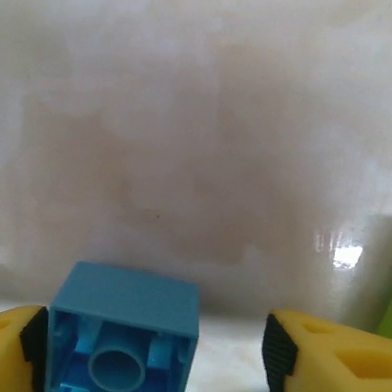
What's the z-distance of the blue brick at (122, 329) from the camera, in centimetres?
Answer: Roughly 8.4 centimetres from the viewpoint.
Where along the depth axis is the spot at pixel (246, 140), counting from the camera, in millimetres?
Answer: It's 89 millimetres away.
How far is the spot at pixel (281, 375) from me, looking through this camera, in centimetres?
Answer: Estimated at 8.6 centimetres.
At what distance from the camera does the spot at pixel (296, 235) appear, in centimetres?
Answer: 9.6 centimetres or so.
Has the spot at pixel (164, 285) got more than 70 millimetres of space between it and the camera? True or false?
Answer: true
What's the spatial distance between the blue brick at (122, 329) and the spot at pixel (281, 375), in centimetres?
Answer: That's roughly 3.7 centimetres.
